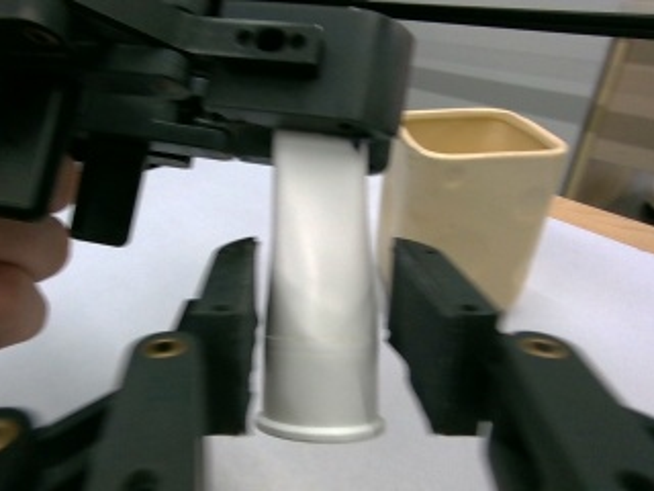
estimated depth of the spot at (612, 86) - 124.5 centimeters
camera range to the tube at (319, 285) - 8.8 centimeters
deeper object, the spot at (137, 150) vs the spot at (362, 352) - The spot at (137, 150)
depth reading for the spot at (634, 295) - 31.5 centimeters
